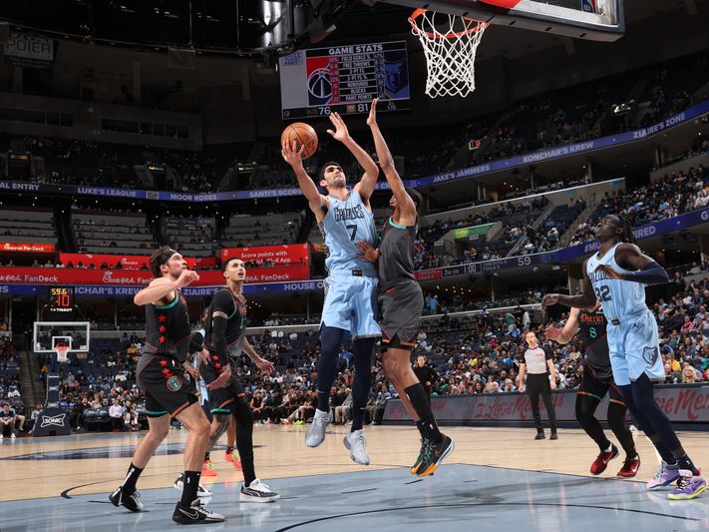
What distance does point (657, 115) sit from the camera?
36874 millimetres

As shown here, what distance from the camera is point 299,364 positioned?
117ft

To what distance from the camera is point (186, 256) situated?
43.2m

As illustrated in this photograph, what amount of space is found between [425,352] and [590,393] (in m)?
26.5

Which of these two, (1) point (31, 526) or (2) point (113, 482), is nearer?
(1) point (31, 526)

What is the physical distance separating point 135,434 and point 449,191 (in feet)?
90.6

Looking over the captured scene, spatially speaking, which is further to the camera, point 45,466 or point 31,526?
point 45,466

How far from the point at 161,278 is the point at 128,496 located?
5.89ft

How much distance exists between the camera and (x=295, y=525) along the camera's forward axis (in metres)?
5.04

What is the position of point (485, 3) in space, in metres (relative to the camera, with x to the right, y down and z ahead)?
(1.44, -2.89, 8.13)

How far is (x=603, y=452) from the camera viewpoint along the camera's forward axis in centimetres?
728

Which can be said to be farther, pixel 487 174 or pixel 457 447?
pixel 487 174

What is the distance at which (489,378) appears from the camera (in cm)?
2332

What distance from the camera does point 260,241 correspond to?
148ft

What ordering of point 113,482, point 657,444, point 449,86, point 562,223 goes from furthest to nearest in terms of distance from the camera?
point 449,86
point 562,223
point 113,482
point 657,444

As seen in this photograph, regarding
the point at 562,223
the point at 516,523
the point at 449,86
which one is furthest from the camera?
the point at 449,86

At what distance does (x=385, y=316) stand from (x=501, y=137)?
3941cm

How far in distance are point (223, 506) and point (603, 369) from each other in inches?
152

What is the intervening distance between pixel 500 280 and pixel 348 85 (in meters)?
13.7

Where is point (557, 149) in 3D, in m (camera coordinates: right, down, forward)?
(10.81, -6.20, 39.22)

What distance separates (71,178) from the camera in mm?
43991

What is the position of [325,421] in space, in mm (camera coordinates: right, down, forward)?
(-242, 1299, 6151)

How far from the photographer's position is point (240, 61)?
146 ft
